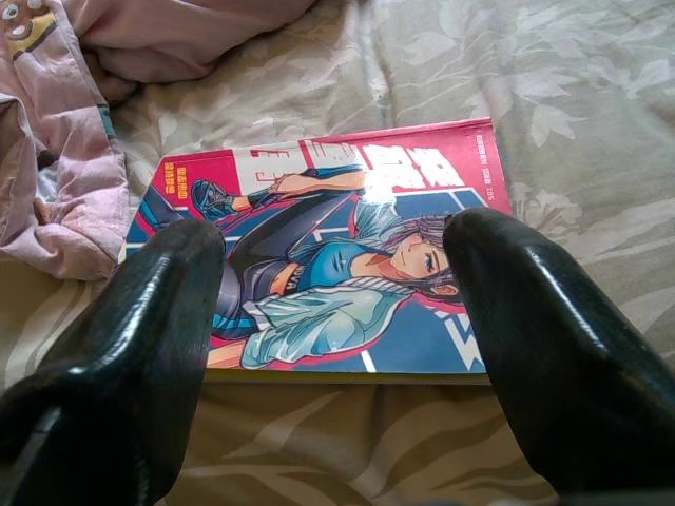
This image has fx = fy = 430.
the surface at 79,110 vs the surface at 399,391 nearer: the surface at 399,391
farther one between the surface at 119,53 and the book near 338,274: the surface at 119,53
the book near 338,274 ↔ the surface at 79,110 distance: 21 centimetres
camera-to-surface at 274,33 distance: 33 centimetres
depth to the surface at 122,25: 29 centimetres
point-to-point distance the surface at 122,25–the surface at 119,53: 2 centimetres
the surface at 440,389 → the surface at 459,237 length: 8 centimetres
